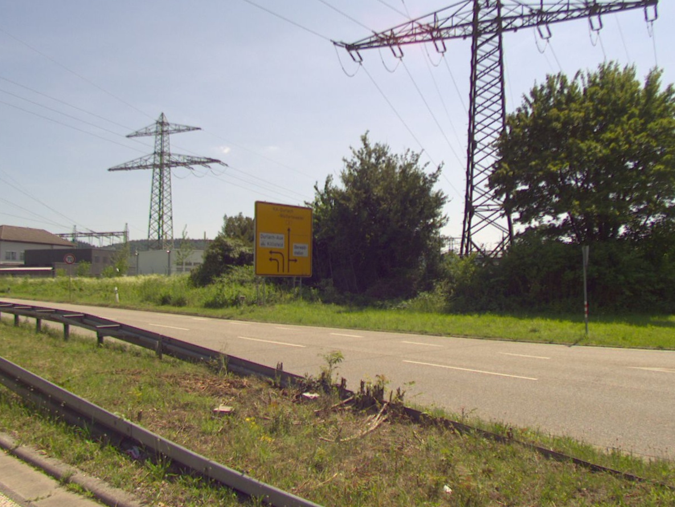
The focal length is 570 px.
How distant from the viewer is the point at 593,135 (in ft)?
97.5

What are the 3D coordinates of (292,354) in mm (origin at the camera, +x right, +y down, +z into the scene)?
(-995, 2155, 12408)

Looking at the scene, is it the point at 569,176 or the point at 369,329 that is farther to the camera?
the point at 569,176

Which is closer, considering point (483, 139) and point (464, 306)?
point (464, 306)

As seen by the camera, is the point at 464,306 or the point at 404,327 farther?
the point at 464,306

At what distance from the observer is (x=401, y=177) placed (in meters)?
31.9

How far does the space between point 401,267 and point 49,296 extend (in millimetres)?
29741

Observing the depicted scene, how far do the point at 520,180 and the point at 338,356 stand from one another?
60.2 feet

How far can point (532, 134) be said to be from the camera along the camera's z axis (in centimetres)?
2876

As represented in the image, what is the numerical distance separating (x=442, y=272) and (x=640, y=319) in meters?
9.38

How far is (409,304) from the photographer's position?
26.8 metres

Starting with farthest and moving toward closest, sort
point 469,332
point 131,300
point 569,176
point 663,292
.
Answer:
1. point 131,300
2. point 569,176
3. point 663,292
4. point 469,332

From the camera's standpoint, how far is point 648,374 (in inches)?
411

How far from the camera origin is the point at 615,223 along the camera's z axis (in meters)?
28.5

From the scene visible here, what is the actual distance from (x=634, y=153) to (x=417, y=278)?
12438mm

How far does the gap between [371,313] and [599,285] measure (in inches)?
394

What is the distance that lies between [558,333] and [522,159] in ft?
42.6

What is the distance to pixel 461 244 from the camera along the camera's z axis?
114 ft

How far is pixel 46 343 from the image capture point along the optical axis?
39.8 feet

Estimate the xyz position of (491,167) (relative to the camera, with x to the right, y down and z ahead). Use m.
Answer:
(8.05, -4.37, 30.28)

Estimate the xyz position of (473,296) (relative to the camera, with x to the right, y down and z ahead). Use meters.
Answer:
(6.06, 1.85, 25.74)

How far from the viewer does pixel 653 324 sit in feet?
69.2

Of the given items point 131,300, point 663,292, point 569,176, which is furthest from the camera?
point 131,300
